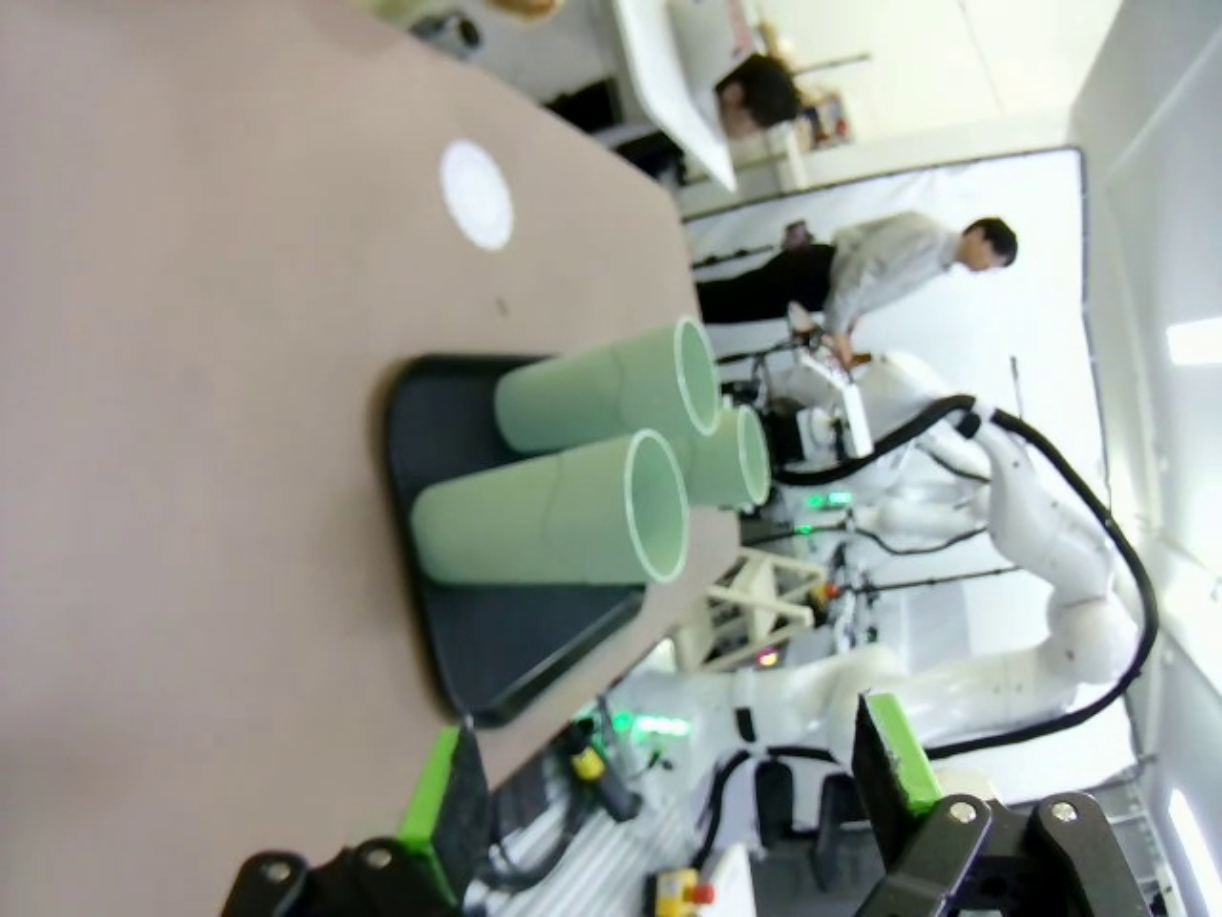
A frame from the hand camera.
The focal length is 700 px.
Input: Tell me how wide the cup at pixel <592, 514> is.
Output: 7.3 cm
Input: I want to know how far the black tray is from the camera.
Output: 50.5 cm
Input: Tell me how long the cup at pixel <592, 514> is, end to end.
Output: 17.1 cm
